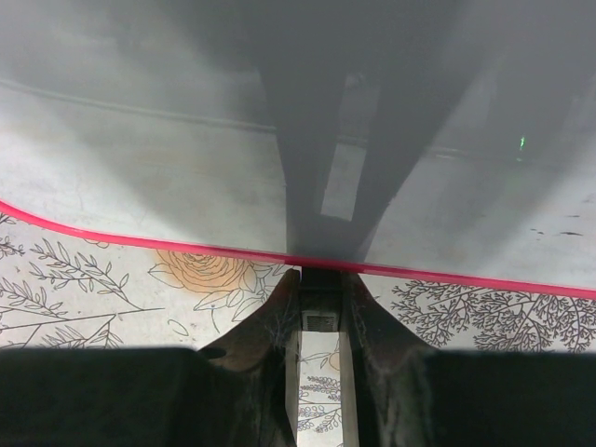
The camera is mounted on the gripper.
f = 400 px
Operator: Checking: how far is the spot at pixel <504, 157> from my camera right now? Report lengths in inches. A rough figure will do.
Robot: 3
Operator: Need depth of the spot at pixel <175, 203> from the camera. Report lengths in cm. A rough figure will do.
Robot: 11
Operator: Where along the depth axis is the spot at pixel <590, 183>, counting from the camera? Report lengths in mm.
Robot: 81
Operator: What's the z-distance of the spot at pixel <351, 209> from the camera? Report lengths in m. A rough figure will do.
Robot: 0.11
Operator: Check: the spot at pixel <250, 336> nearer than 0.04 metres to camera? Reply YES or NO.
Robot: NO
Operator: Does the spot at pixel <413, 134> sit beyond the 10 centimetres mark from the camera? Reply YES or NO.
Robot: NO
